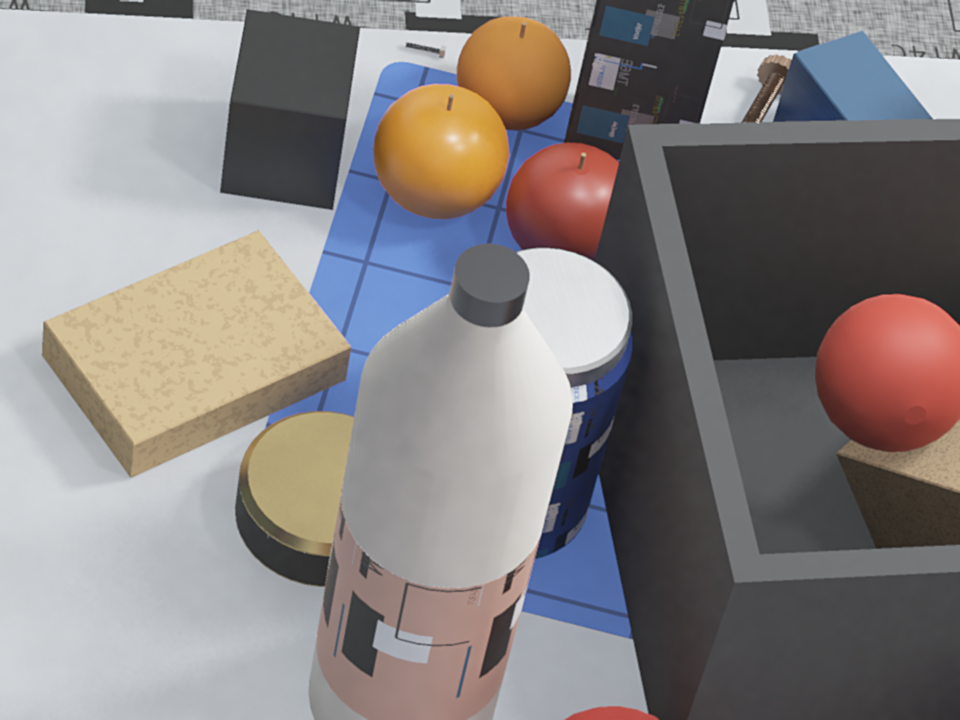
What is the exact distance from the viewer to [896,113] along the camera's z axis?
169.7 cm

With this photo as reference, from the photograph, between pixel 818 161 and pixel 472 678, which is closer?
pixel 472 678

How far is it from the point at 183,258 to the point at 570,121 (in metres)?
0.213

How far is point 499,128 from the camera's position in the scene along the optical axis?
5.476ft

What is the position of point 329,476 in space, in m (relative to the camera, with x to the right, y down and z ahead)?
(-0.072, 0.056, 1.541)

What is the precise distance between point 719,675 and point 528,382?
0.202m

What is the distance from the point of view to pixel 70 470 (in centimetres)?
156.7

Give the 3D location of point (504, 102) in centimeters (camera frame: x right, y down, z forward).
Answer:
(1.3, -13.6, 170.6)

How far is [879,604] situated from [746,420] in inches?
9.96

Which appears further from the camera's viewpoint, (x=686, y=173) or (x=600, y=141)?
(x=600, y=141)

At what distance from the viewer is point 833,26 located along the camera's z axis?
277.4cm

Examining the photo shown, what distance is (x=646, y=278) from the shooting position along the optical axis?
1.499 m

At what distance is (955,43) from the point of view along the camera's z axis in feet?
9.123

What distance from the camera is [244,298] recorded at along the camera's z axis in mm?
1610

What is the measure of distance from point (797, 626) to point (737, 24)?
1.417m

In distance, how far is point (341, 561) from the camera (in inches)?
55.04

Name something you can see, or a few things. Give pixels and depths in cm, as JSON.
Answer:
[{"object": "bottle", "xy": [441, 504], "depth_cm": 131.9}, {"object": "box", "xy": [289, 109], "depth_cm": 163.4}]

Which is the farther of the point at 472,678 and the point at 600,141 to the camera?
the point at 600,141
